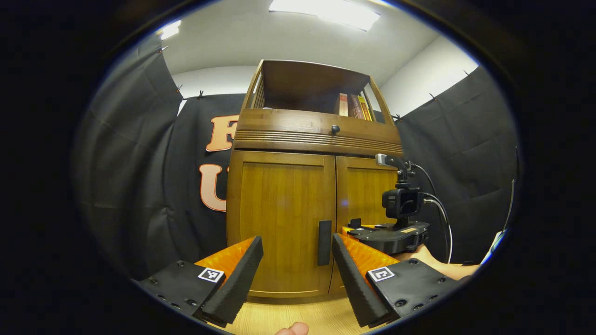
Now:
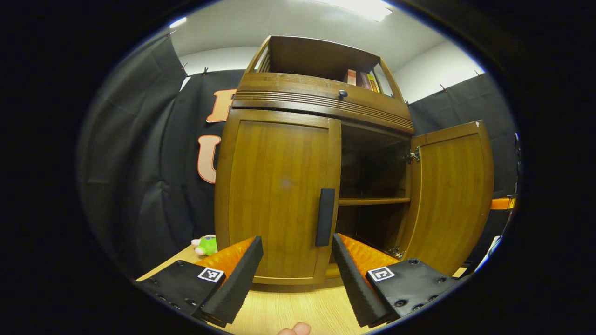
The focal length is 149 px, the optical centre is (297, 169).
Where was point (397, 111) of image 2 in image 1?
[386, 137]
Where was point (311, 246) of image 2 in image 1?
[314, 266]
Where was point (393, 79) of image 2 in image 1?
[382, 99]
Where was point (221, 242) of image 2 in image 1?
hidden
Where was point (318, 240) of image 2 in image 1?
[320, 260]
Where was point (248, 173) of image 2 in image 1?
[256, 210]
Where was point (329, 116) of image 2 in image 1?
[323, 153]
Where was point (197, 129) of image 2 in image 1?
[197, 157]
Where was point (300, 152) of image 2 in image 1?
[299, 190]
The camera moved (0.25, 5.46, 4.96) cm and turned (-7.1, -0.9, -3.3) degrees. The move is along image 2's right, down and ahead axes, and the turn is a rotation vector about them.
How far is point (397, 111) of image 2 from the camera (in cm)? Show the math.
In image 1: (386, 137)
Lens distortion: too large to triangulate
Depth by eye ≈ 37.8 cm
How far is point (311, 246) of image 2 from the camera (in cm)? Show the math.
In image 1: (314, 266)
Lens distortion: too large to triangulate
Depth by eye ≈ 30.4 cm
